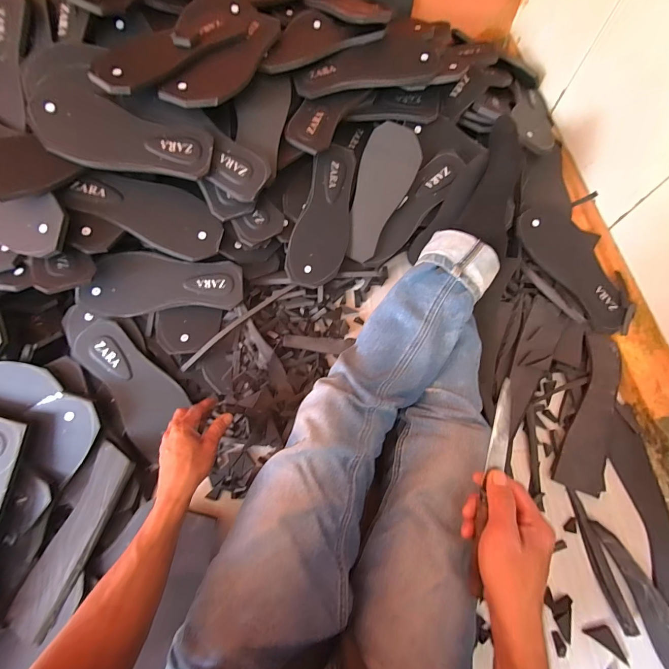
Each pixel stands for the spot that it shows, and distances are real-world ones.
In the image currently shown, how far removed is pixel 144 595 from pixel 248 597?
10.3cm

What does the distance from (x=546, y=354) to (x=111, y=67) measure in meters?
0.772

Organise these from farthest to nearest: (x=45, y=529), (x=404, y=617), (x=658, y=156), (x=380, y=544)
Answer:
(x=658, y=156), (x=45, y=529), (x=380, y=544), (x=404, y=617)

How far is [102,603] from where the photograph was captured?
1.061 ft

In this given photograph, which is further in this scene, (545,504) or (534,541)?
(545,504)

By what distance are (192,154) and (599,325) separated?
0.712m

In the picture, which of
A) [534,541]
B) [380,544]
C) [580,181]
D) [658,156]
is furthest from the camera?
[580,181]

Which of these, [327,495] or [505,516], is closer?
[505,516]

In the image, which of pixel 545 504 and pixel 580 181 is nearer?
pixel 545 504

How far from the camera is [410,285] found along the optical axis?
1.619 feet

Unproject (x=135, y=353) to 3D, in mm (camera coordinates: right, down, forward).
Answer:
(-317, 28, 520)

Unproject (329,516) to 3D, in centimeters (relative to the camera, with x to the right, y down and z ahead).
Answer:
(-0.6, 20.3, 37.5)

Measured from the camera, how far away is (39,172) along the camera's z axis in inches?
17.61

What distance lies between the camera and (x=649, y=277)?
539 mm

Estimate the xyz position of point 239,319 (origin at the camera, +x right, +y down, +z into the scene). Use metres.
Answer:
(-0.162, -0.027, 0.560)

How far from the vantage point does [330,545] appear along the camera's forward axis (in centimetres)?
37.9

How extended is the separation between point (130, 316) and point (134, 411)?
154 mm

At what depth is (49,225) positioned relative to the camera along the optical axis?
0.452 m

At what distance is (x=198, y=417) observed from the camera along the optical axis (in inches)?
17.60

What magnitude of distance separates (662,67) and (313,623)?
892 mm

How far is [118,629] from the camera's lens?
0.315 meters

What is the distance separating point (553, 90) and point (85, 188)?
89.9cm

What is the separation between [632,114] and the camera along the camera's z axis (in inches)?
21.80
